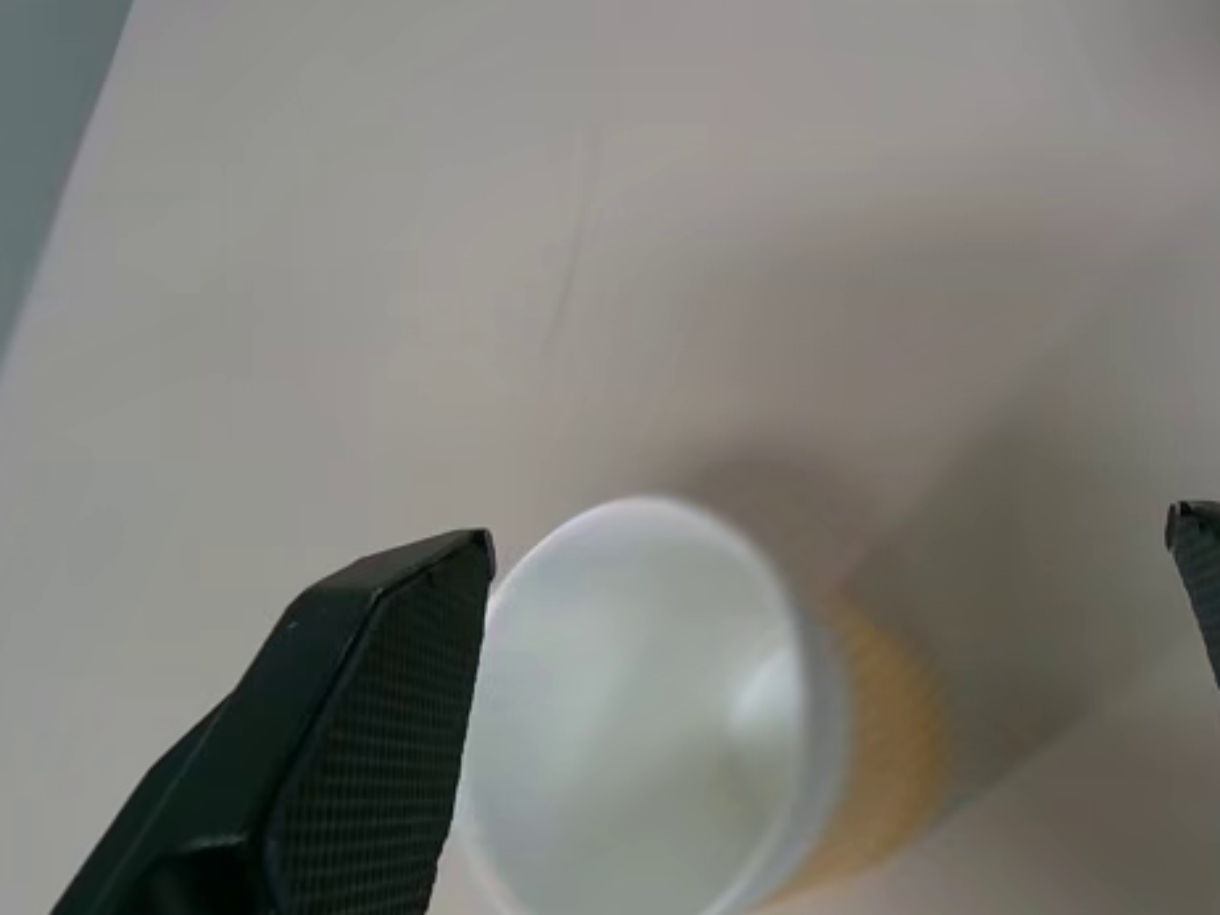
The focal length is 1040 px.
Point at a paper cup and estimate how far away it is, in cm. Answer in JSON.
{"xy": [696, 747], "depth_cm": 22.4}
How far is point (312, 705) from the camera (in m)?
0.07
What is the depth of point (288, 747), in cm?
6.3
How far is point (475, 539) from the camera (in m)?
0.10
